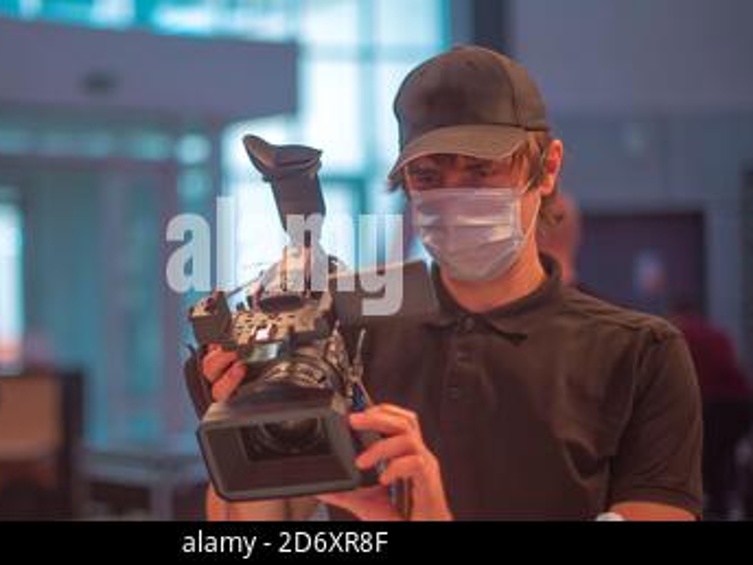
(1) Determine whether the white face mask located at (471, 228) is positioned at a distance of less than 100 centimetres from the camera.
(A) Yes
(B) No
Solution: (B) No
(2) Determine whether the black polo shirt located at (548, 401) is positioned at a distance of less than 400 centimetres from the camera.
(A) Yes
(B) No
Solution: (A) Yes
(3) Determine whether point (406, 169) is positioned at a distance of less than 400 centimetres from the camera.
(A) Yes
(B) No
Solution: (A) Yes
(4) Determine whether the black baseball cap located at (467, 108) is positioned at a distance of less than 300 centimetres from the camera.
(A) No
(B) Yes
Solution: (B) Yes
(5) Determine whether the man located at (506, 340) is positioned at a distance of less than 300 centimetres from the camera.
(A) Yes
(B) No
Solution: (A) Yes
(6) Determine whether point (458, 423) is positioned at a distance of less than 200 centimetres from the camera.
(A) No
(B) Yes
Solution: (A) No
